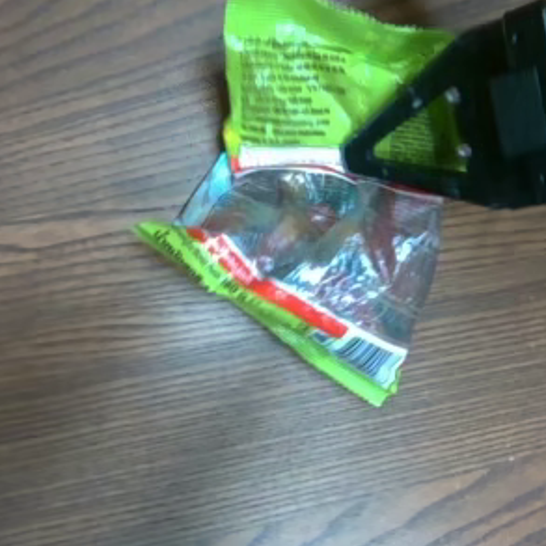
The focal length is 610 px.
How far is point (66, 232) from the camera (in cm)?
27.9
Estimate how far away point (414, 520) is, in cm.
30.5
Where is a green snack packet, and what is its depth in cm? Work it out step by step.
Pixel: (306, 241)
Endpoints: (262, 323), (363, 14)
Size in the image = sqrt((363 - 262)**2 + (323 - 14)**2) = 325 px
Real size ~ 13.6 cm
Depth = focal length * real size / size in the image = 610 * 13.6 / 325 = 25.5 cm
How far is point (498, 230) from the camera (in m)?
0.318
